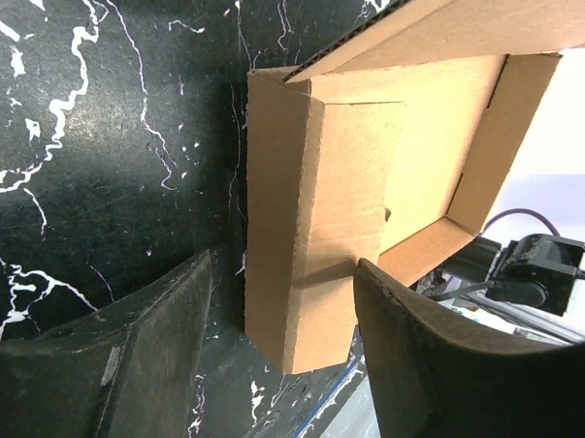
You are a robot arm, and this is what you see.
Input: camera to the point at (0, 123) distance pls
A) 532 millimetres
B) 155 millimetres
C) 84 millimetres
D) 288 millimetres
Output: C
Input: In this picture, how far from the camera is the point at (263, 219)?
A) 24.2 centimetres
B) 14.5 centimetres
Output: B
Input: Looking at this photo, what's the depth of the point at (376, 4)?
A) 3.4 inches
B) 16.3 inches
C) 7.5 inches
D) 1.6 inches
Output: C
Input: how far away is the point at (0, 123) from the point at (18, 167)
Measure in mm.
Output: 11 millimetres
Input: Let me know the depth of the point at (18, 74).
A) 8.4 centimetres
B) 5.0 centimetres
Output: A
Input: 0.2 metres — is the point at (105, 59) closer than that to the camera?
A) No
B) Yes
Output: B
